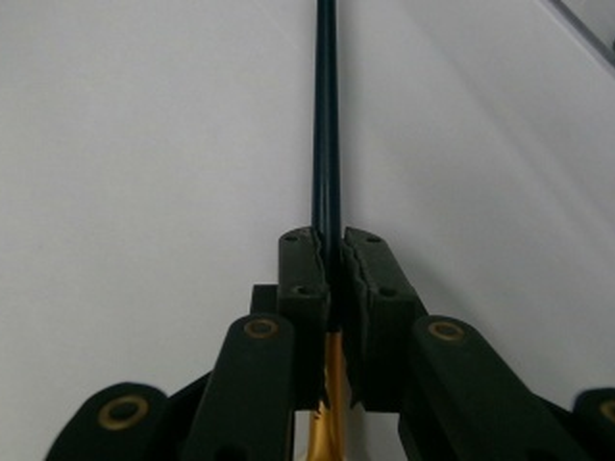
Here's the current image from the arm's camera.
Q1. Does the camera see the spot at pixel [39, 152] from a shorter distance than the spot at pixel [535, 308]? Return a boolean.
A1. False

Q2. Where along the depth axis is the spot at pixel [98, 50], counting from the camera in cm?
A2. 14.1

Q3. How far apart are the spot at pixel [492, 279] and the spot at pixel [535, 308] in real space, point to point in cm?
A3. 1.2

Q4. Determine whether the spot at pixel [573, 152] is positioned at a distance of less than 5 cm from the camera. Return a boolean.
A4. False

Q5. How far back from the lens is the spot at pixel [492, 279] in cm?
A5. 11.3

